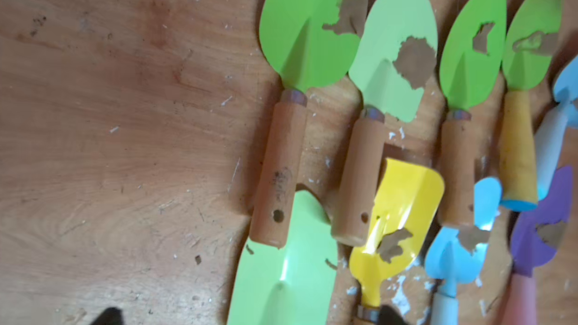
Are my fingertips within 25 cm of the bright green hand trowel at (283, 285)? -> Yes.
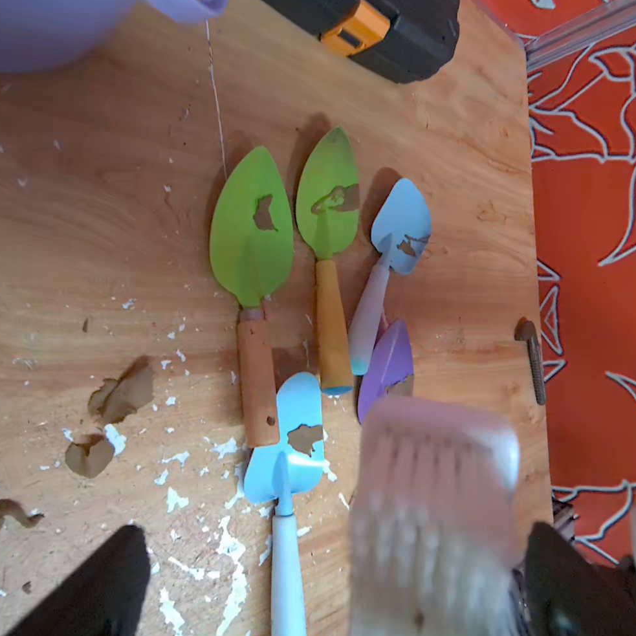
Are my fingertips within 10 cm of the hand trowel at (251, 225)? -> No.
